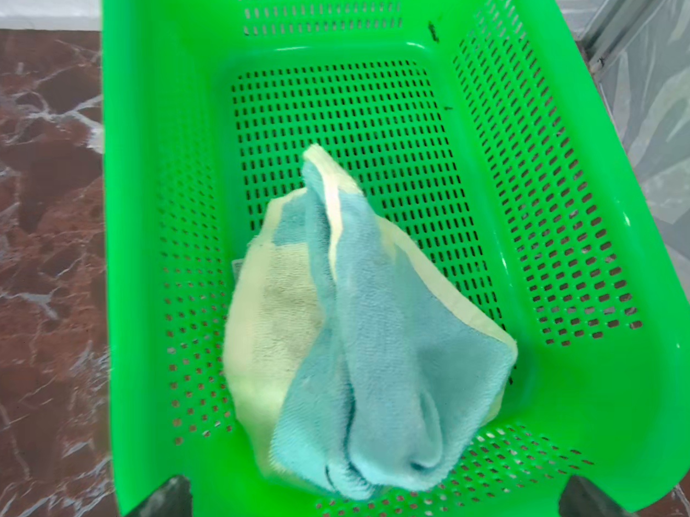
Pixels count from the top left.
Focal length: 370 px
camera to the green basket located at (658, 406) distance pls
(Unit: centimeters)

16.2

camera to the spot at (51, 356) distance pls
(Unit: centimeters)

24.6

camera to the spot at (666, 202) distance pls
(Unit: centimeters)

34.0

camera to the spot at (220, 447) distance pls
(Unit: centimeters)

17.6

